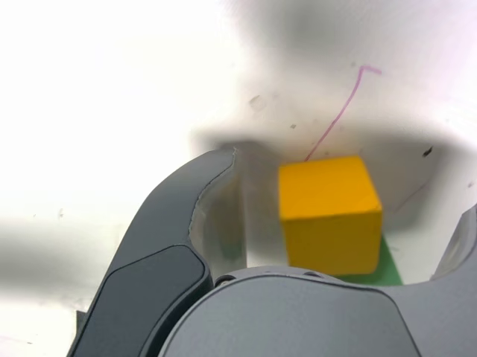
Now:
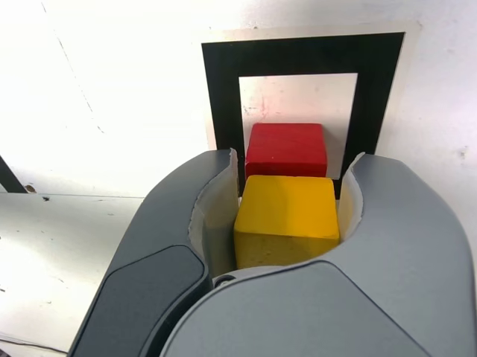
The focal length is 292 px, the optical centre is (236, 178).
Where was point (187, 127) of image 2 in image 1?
[59, 327]
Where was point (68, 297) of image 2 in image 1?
out of view
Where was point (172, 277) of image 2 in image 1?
on the gripper
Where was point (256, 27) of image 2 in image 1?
hidden
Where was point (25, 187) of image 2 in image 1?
out of view
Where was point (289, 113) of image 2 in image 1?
hidden
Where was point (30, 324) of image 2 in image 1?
out of view
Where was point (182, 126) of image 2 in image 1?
[55, 326]
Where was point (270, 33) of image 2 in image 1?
hidden
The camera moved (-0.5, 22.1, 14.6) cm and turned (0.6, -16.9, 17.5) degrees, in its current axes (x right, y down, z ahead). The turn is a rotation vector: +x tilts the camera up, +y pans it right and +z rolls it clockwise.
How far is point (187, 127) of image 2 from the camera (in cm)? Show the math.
Same point in image 1: (59, 327)
Lens distortion: small
Without the rotation = (59, 327) rotated by (-0.6, 16.9, -17.5) degrees = (206, 346)
Parallax in y = 346 − 127 = 219 px
Pixels from centre = 346 − 178 = 168 px
Depth = (focal length × move down − pixels from centre × move ahead) ÷ parallax = (292 × 22.1 − 168 × 14.6) ÷ 219 = (6453.2 − 2452.8) ÷ 219 = 4000.4 ÷ 219 = 18.3 cm
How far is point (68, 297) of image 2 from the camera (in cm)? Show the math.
Same point in image 1: out of view, so can't triangulate
Depth by eye ≈ 35.9 cm
